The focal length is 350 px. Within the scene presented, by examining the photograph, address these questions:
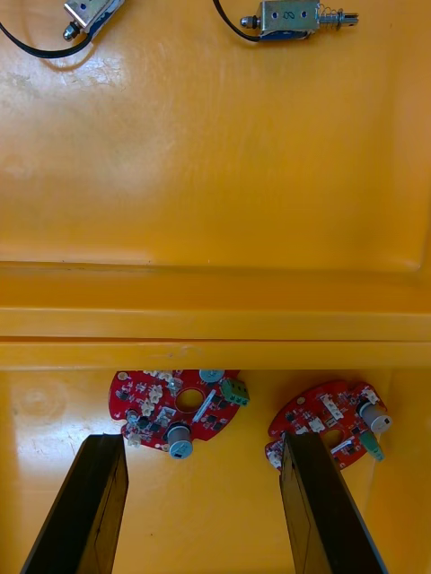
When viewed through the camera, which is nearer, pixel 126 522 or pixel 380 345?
pixel 380 345

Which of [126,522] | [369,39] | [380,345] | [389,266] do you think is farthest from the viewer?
[126,522]

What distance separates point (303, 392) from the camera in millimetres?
239

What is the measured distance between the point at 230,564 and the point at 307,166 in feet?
1.06

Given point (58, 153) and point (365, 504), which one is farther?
point (365, 504)

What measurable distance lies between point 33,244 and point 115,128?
85 millimetres

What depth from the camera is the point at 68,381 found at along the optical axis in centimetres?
23.8

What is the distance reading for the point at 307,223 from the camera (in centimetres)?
22.3

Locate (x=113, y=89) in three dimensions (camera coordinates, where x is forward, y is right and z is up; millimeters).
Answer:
(194, -52, 105)

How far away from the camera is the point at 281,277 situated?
0.22 m

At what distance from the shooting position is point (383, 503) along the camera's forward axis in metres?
0.27

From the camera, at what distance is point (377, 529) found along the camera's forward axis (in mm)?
281

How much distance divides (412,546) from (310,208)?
0.24m

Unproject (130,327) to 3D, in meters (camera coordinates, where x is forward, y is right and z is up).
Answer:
(0.164, -0.035, -0.023)

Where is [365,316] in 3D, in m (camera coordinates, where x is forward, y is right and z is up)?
(0.171, 0.077, -0.018)

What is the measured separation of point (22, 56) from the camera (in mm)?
186

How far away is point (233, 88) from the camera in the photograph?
0.651 ft

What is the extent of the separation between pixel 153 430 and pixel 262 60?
24.2 cm

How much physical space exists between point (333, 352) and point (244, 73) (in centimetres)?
15.9

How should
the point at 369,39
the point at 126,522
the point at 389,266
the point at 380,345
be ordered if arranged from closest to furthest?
the point at 380,345 < the point at 369,39 < the point at 389,266 < the point at 126,522

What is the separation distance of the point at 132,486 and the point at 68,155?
23.9cm

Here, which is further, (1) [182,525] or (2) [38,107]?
(1) [182,525]

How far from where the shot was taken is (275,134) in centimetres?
20.7
